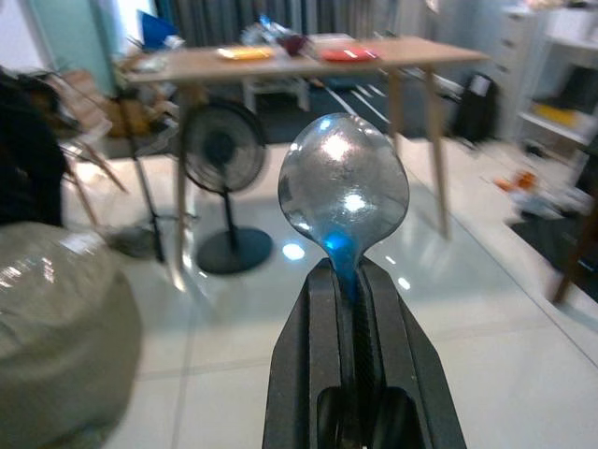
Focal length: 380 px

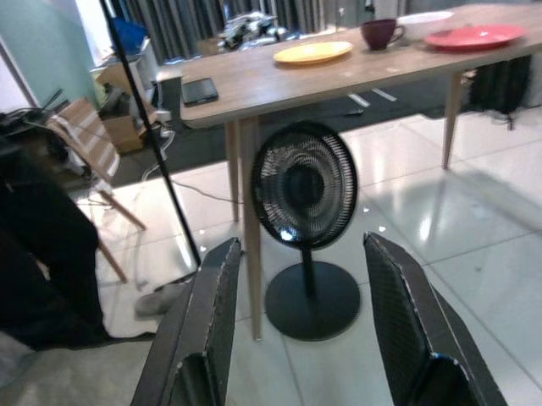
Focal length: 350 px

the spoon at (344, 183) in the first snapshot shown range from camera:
0.123 meters
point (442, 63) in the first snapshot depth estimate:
1.103 meters
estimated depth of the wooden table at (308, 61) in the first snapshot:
1.125 meters
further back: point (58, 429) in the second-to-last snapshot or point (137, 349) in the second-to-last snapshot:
point (137, 349) in the second-to-last snapshot
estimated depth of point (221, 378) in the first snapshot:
0.985 meters
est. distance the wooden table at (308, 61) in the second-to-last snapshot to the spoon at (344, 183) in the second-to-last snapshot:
1.101 meters
